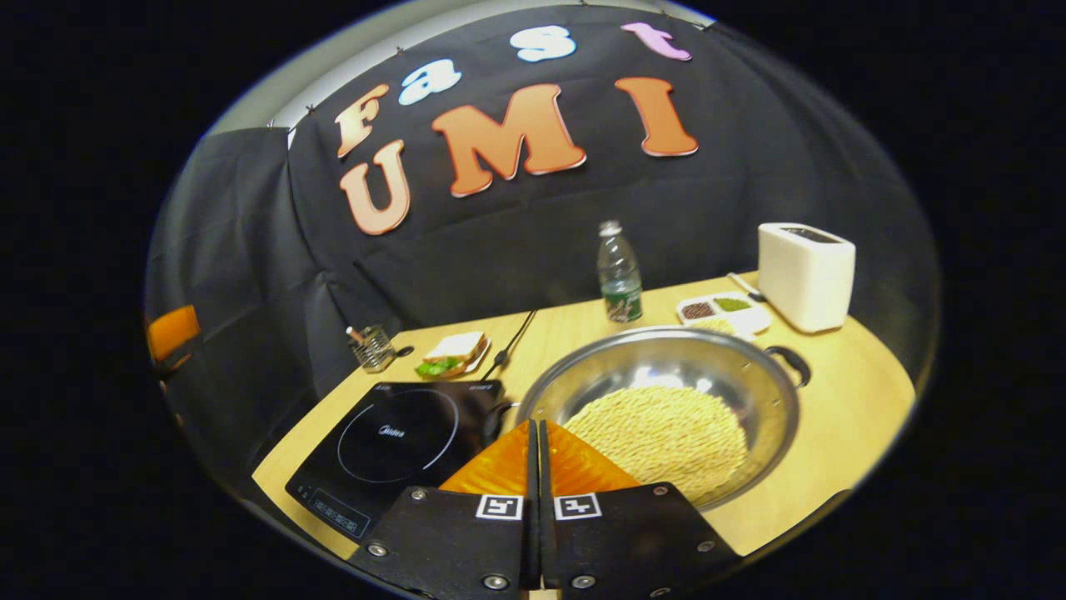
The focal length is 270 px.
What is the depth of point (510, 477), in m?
0.087
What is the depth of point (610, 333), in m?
0.487
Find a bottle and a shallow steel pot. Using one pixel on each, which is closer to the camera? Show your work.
Bottle: pixel (616, 263), depth ≈ 37.7 cm
Shallow steel pot: pixel (679, 357), depth ≈ 27.7 cm
Comparison: 27.7 < 37.7
Closer: shallow steel pot
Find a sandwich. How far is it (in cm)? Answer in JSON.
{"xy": [460, 348], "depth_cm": 48.7}
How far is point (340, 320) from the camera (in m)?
0.845
